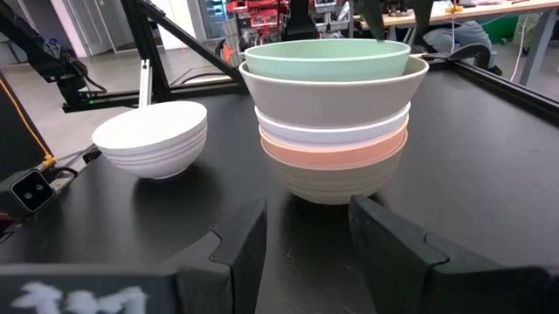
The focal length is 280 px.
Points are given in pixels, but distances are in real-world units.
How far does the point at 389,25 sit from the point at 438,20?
0.355m

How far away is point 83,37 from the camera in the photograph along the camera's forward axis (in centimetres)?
488.6

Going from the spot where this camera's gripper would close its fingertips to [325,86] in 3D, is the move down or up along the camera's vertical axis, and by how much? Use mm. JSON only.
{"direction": "up", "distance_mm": 68}

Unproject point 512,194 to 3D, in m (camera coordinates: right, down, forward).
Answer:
(0.247, 0.038, 0.298)

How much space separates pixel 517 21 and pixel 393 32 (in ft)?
5.439

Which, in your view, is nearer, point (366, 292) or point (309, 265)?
point (366, 292)

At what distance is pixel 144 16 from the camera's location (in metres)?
0.641

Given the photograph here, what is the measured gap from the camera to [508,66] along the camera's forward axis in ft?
9.480

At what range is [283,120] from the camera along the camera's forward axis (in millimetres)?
233

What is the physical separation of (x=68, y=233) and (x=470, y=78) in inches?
29.87

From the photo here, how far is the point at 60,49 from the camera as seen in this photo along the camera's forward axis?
69.2cm

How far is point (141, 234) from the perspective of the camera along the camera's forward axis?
31.3 centimetres

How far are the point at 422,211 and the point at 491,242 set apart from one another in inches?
2.46

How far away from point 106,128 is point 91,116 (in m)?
3.608

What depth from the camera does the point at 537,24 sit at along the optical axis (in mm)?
2654

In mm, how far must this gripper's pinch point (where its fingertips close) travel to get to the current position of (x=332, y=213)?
206

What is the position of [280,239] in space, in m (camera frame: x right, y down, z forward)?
(0.000, 0.081, 0.282)

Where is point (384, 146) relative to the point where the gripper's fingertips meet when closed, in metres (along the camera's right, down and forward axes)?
(0.076, -0.028, 0.124)

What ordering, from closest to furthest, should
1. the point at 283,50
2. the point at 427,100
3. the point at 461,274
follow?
the point at 461,274 → the point at 283,50 → the point at 427,100

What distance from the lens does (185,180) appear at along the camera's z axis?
0.397 metres

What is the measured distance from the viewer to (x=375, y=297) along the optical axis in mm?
84

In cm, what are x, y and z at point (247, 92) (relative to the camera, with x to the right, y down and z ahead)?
(-8.3, -16.5, 71.1)

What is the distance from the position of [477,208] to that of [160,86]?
0.711m

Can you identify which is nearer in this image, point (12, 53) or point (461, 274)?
point (461, 274)

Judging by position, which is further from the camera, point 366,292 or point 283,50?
point 283,50

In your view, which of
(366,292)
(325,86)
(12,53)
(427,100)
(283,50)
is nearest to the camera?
(325,86)

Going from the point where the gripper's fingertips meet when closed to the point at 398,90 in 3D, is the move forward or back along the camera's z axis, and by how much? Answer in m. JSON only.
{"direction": "forward", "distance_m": 0.096}
